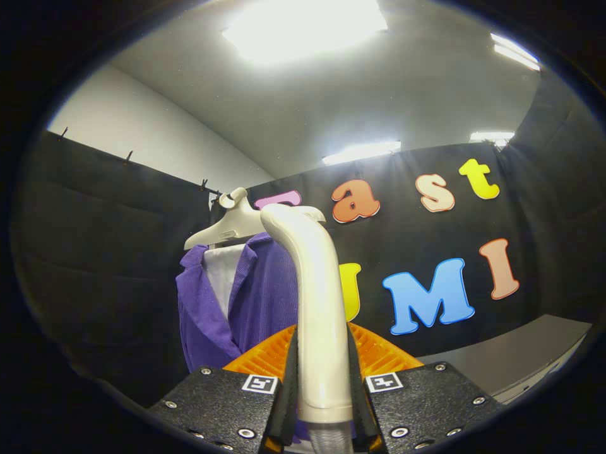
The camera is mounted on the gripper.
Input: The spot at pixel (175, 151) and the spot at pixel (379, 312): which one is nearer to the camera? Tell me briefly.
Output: Closer: the spot at pixel (379, 312)
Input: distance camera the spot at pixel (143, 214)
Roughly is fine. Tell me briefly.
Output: Roughly 0.8 m.
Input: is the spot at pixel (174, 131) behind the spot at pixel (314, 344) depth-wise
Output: yes
